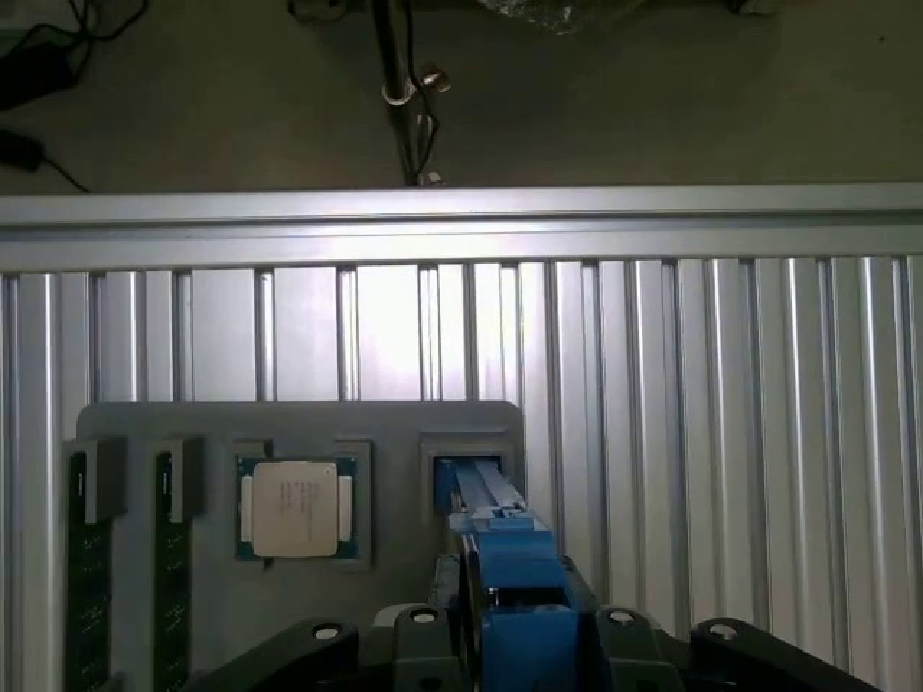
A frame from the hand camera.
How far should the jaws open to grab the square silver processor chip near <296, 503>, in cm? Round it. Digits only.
4
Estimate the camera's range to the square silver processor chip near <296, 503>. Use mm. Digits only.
249
